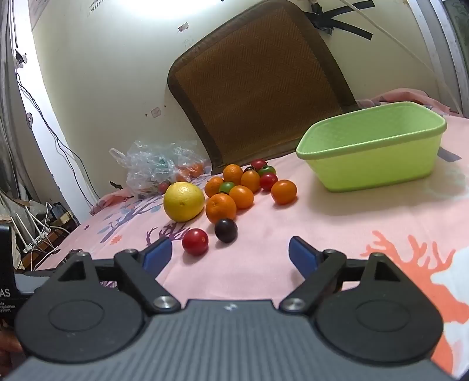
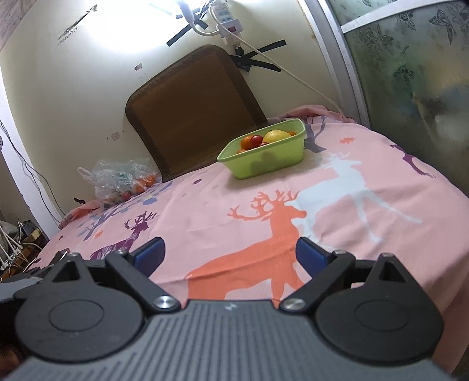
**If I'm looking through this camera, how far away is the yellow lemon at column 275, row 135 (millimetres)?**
391

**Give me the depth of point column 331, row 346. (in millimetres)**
37

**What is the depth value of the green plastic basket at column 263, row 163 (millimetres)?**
389

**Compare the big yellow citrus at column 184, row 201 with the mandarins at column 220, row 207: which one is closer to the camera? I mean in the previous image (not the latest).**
mandarins

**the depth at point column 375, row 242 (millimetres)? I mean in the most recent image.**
175

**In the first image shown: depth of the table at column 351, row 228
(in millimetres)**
165

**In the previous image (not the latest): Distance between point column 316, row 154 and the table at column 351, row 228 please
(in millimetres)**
77

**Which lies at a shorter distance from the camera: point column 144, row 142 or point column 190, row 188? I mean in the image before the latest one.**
point column 190, row 188

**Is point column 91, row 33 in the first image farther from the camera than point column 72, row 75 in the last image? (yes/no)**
no

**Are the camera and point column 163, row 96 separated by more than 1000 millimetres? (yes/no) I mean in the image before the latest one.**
no

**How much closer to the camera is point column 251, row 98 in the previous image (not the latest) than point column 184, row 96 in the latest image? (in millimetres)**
154

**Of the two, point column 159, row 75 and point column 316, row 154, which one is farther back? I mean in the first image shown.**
point column 159, row 75

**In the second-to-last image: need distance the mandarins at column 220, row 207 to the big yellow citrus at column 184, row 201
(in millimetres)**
76

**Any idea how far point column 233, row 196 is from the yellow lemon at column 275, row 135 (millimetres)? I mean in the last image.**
136

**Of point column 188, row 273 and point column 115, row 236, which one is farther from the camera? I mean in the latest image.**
point column 115, row 236

